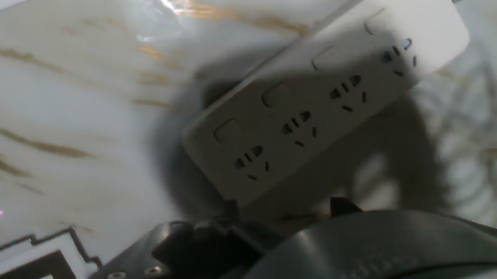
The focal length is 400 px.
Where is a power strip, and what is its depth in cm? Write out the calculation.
Location: (394, 35)
Edge pixels: (297, 42), (356, 125)
Apparent size = √((356 - 297)² + (125 - 42)²) = 102 px
Physical size ≈ 7.4 cm
Depth = focal length × physical size / apparent size = 400 × 7.4 / 102 = 29.0 cm
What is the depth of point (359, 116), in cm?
28.9
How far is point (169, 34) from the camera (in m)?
0.295
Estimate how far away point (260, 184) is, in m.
0.296
